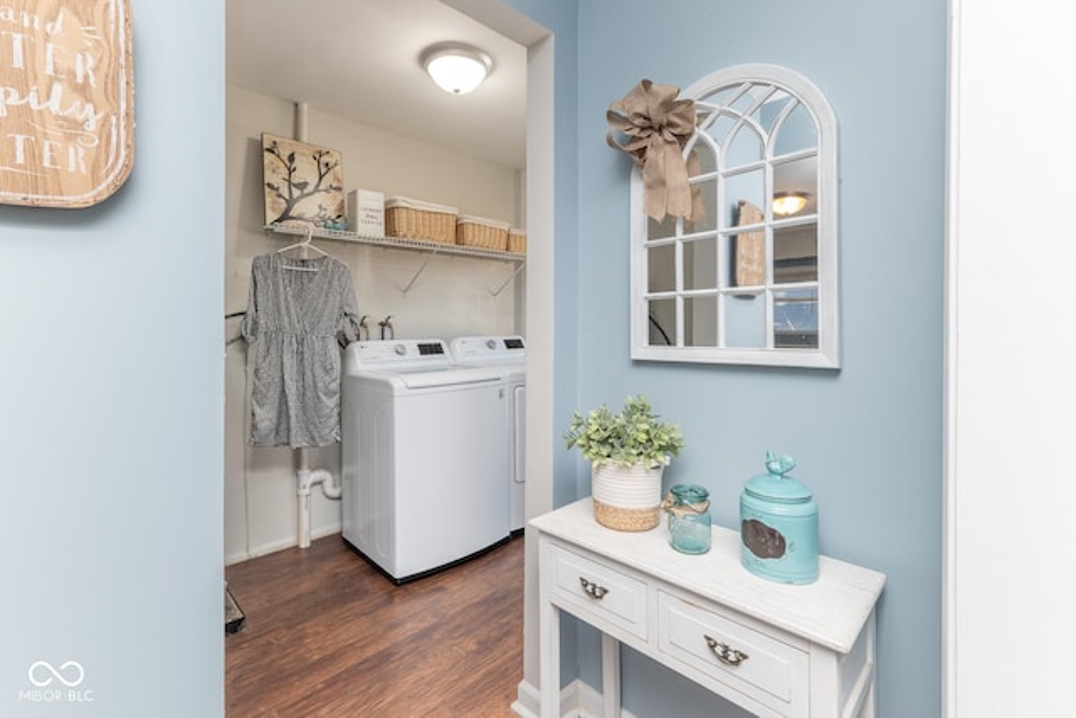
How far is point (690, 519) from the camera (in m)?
1.125
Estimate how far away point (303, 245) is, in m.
2.651
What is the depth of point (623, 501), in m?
1.239
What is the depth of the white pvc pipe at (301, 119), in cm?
275.6
